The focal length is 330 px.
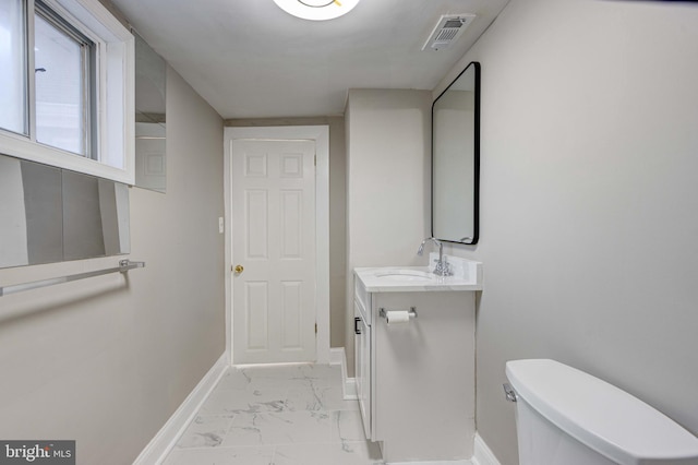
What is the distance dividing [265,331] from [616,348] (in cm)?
251

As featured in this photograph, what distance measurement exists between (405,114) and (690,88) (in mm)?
1630

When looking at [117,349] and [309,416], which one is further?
[309,416]

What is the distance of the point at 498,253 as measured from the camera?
4.92 ft

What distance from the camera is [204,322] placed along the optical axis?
237cm

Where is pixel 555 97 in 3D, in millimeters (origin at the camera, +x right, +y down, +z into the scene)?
(725, -472, 1153)

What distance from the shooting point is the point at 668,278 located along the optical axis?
80cm

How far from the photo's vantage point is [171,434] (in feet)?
5.90

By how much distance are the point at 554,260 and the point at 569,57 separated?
68 centimetres

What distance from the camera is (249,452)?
5.80 feet

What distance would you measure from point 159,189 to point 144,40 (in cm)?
73

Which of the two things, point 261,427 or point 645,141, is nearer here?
point 645,141

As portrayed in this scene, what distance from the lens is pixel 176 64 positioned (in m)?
1.88

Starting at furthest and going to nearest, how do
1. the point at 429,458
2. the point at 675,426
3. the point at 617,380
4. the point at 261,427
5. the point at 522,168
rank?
1. the point at 261,427
2. the point at 429,458
3. the point at 522,168
4. the point at 617,380
5. the point at 675,426

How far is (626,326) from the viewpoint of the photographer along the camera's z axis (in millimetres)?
903

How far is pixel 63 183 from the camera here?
44.7 inches

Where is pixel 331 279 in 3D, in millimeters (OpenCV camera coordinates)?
(-156, 412, 2855)

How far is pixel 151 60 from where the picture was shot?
1676mm

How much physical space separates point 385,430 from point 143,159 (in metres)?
1.78

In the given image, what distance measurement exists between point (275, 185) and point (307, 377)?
1.61 metres

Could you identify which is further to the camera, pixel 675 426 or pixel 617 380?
pixel 617 380

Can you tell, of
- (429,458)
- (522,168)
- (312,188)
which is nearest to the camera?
(522,168)

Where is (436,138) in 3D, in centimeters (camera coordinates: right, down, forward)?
(58, -62, 215)
